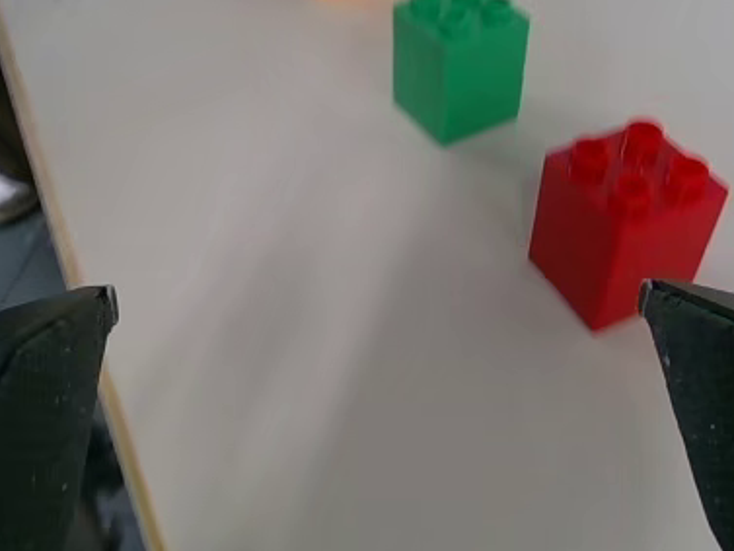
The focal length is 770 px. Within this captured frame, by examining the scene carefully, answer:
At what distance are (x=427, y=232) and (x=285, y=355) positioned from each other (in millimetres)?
57

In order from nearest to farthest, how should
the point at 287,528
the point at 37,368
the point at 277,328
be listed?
the point at 37,368, the point at 287,528, the point at 277,328

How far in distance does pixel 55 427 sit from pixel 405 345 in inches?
4.72

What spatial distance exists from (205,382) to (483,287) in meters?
0.08

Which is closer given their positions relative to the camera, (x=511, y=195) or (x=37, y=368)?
(x=37, y=368)

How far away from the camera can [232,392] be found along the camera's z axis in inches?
7.37

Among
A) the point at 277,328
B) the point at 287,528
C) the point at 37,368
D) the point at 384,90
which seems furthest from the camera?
the point at 384,90

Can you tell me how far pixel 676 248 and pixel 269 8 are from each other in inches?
7.87

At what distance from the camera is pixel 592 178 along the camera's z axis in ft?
0.59

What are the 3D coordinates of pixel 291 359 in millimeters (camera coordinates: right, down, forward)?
(-19, 21, 193)

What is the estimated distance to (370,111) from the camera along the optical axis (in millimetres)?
261

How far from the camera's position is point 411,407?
0.18 m

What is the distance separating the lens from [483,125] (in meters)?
0.25

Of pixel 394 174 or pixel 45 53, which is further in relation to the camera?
pixel 45 53

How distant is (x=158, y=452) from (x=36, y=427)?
103mm

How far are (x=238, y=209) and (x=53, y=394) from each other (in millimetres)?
153

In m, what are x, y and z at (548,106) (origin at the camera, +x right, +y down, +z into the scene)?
(0.061, -0.058, 0.260)

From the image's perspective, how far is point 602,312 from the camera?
0.19 meters

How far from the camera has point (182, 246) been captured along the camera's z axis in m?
0.22

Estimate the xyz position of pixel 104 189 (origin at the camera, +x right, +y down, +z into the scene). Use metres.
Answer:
(-0.083, -0.027, 0.239)

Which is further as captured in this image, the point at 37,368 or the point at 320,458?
the point at 320,458

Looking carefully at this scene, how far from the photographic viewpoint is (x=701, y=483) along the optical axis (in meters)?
0.09

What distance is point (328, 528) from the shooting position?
0.537 feet
